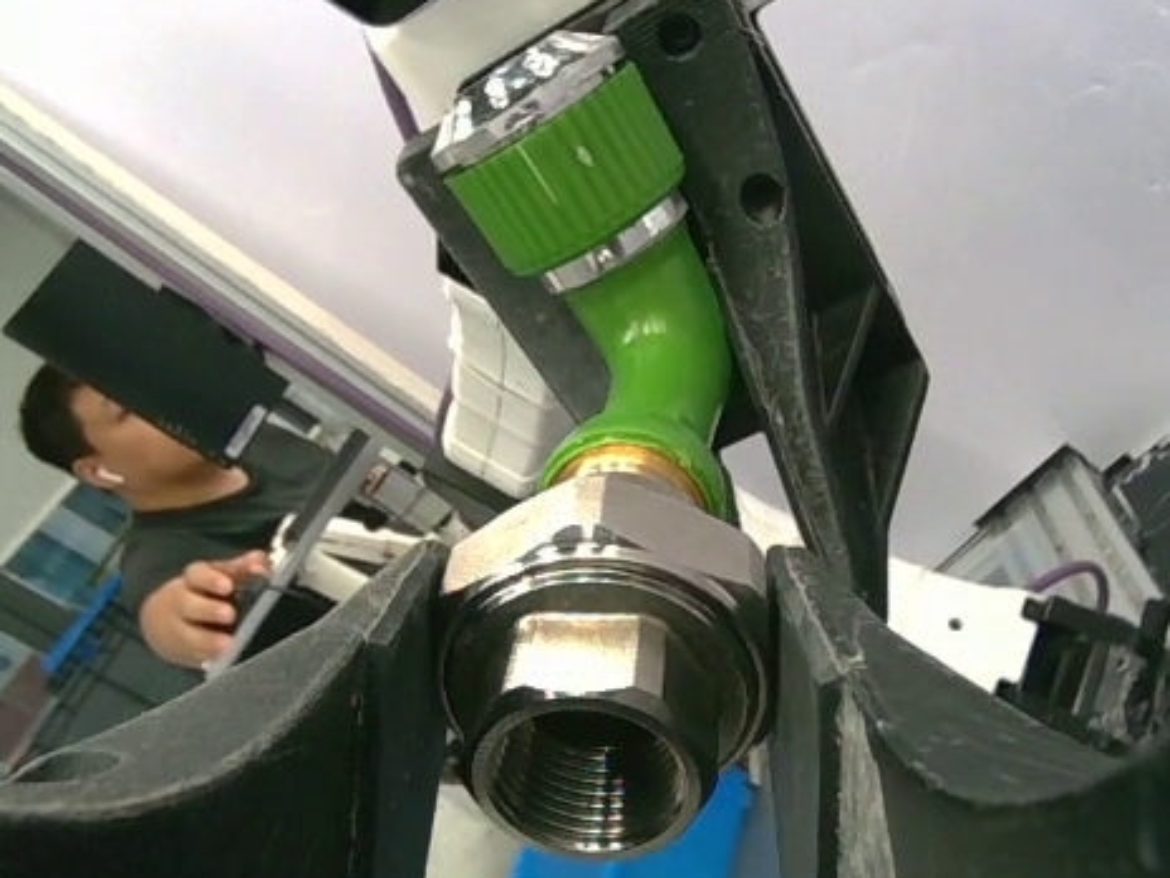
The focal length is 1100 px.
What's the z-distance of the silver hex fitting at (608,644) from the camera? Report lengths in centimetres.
Approx. 11.6 centimetres
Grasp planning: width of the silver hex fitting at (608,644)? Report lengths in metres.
Approx. 0.037 metres
